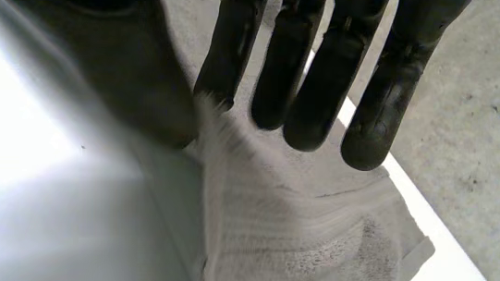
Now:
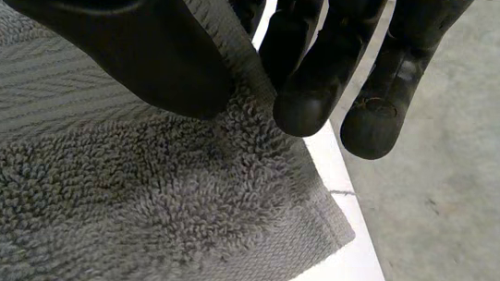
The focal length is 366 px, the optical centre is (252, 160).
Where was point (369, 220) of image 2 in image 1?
out of view
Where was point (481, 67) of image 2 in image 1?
out of view
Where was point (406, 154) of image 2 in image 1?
out of view
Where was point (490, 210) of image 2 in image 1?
out of view
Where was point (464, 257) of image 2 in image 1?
out of view
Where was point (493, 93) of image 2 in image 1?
out of view
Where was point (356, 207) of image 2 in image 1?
out of view
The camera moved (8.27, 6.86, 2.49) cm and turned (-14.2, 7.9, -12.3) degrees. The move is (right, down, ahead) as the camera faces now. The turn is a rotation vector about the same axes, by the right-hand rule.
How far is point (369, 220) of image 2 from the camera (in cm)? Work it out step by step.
Same point in image 1: out of view, so can't triangulate
Depth by eye: about 60.4 cm
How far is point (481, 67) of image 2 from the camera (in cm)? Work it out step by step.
Same point in image 1: out of view, so can't triangulate
Depth by eye: about 51.1 cm
